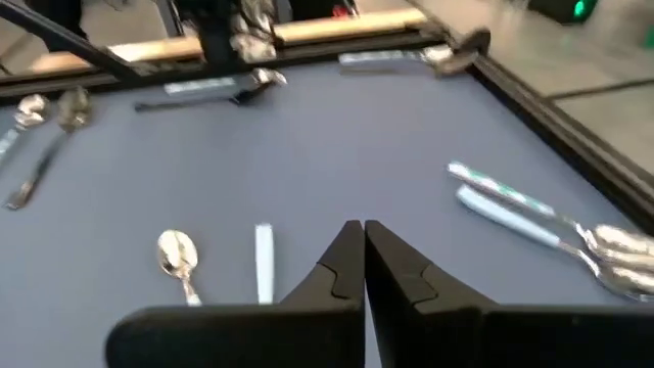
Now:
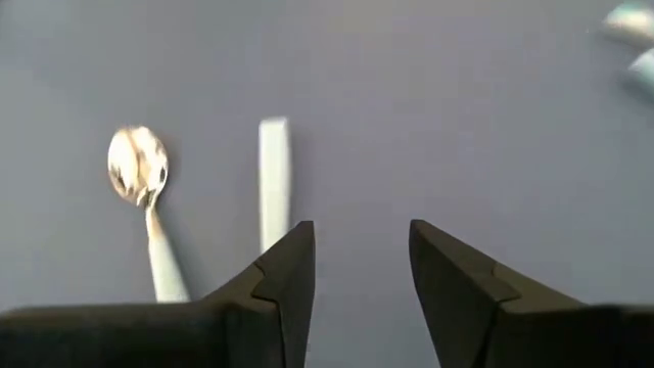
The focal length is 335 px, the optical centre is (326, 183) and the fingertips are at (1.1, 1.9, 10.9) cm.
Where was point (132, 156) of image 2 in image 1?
[176, 246]
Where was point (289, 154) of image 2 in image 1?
[273, 242]
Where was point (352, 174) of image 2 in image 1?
[309, 255]
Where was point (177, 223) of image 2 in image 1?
[204, 287]
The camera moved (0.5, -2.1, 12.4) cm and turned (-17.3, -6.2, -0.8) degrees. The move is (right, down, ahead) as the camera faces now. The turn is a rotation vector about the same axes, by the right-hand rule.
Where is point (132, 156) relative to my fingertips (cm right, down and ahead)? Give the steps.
Match in image 1: (176, 246)
Lens distortion: small
Corrected for the turn = (176, 246) rotated by (17.3, 6.2, 0.8) degrees = (219, 142)
Parallax in x = 219 − 132 = 87 px
Pixels from centre = 219 − 326 = -107 px
Depth = (focal length × move right − pixels from centre × move ahead) ÷ parallax = (335 × 0.5 − (-107) × 12.4) ÷ 87 = (167.5 − (-1326.8)) ÷ 87 = 1494.3 ÷ 87 = 17.2 cm
Right of the camera = (x − centre x) × depth ÷ focal length = (132 − 326) × 17.2 ÷ 335 = -10.0 cm
Down from the camera = (y − centre y) × depth ÷ focal length = (156 − 183) × 17.2 ÷ 335 = -1.4 cm
From the fingertips = (right, down, depth) − fingertips = (-10.0, -1.4, 17.2) − (1.1, 1.9, 10.9) = (-11.1, -3.3, 6.3) cm
Is that point where the fingertips would close? no
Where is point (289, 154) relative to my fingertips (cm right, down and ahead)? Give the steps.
Match in image 1: (273, 242)
Lens distortion: small
Corrected for the turn = (273, 242) rotated by (17.3, 6.2, 0.8) degrees = (310, 139)
Parallax in x = 310 − 289 = 21 px
Pixels from centre = 310 − 326 = -16 px
Depth = (focal length × move right − pixels from centre × move ahead) ÷ parallax = (335 × 0.5 − (-16) × 12.4) ÷ 21 = (167.5 − (-198.4)) ÷ 21 = 365.9 ÷ 21 = 17.4 cm
Right of the camera = (x − centre x) × depth ÷ focal length = (289 − 326) × 17.4 ÷ 335 = -1.9 cm
Down from the camera = (y − centre y) × depth ÷ focal length = (154 − 183) × 17.4 ÷ 335 = -1.5 cm
From the fingertips = (right, down, depth) − fingertips = (-1.9, -1.5, 17.4) − (1.1, 1.9, 10.9) = (-3.0, -3.4, 6.5) cm
Is that point where the fingertips would close? no
